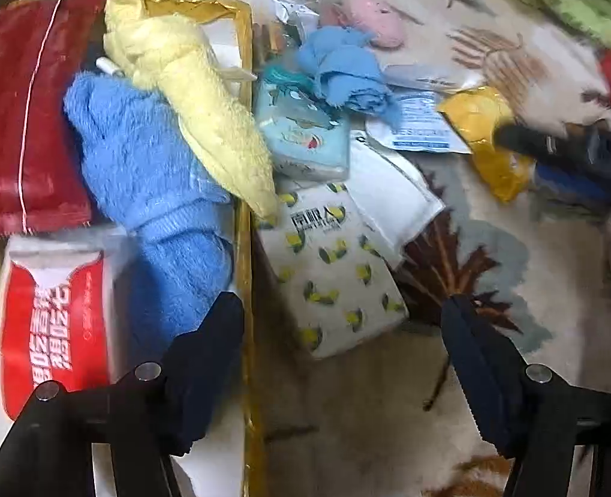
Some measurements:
Compared with point [171, 6], is point [409, 472] farther from the camera?
=> Nope
Determine whether point [372, 175] is positioned farther from the camera than point [609, 59].
=> Nope
Depth estimate for point [350, 177], please. [metres] Just the number.
=> 0.197
